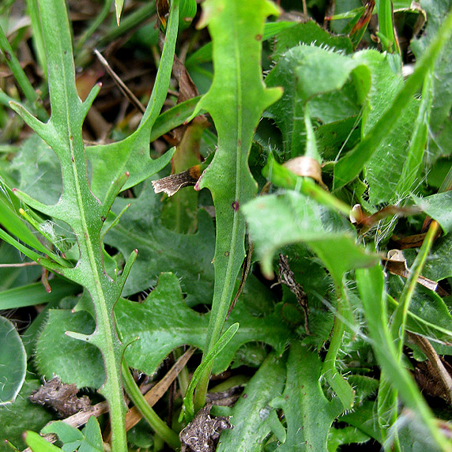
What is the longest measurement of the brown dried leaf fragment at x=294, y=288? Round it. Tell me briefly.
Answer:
2 cm end to end.
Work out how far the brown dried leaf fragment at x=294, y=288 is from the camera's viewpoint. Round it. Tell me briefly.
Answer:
Roughly 15 cm from the viewpoint.
